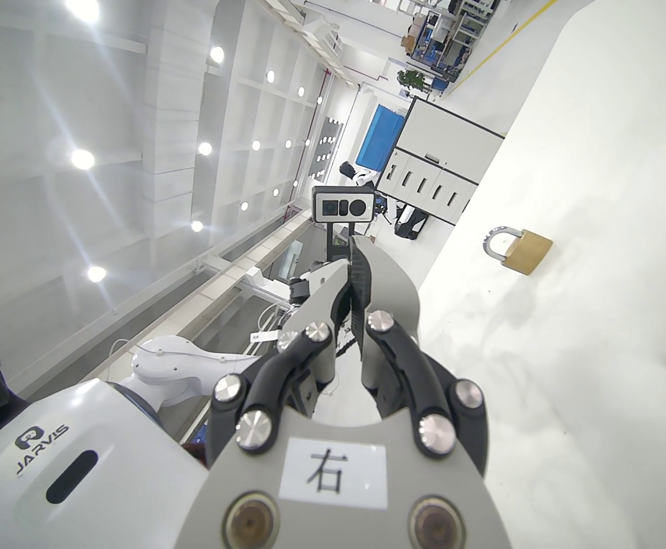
Q: what is distance of pixel (466,424) to the camera
I need it in centimetres. Answer in JSON.
A: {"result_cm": 6.1}
Q: Compute the depth of pixel (435,423) in camera coordinates. I need it in centimetres. Answer in JSON.
A: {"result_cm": 5.7}
Q: From the camera, how far is pixel (573,396), in centimetres? Answer in JSON.
A: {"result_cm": 16.8}
Q: Compute the depth of pixel (584,322) in camera coordinates. I need it in centimetres. Answer in JSON.
A: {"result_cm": 18.4}
